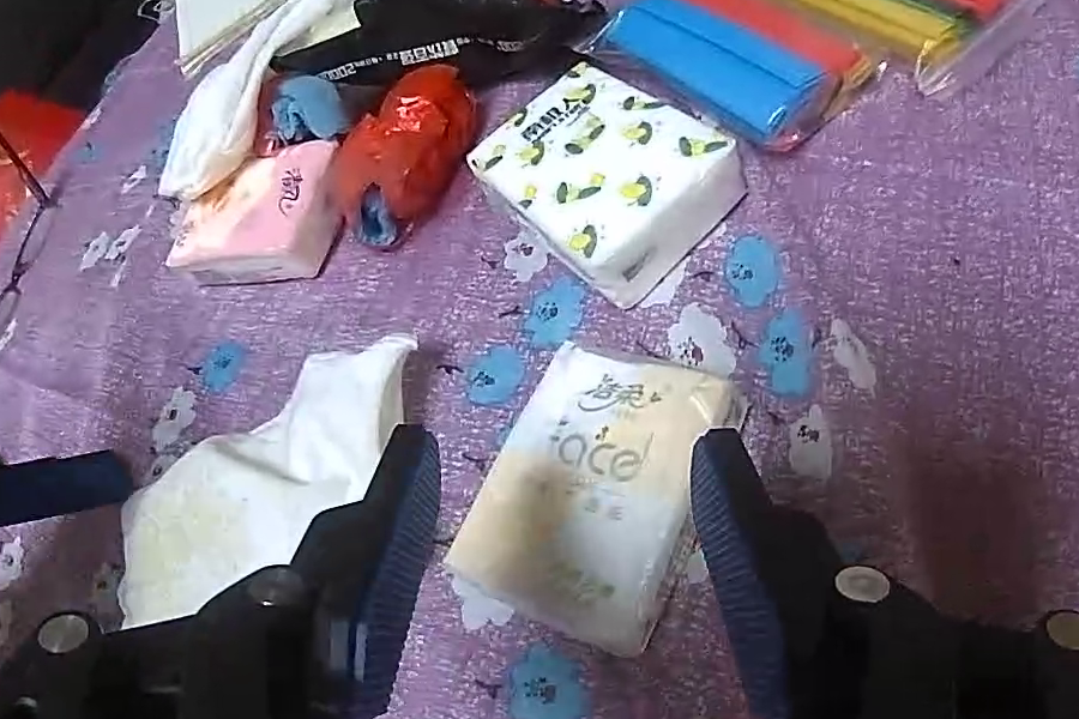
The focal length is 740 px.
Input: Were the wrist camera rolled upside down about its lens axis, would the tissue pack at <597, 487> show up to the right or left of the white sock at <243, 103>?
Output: left
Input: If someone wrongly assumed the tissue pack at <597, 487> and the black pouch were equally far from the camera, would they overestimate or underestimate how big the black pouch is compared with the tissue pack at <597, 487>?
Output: underestimate
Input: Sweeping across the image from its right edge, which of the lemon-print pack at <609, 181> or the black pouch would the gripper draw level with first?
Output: the lemon-print pack
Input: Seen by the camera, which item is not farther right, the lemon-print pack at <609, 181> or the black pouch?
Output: the black pouch
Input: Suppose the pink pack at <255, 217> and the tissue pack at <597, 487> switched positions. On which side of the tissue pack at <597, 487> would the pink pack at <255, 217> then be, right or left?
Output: right
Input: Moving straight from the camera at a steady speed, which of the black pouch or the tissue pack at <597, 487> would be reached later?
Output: the black pouch
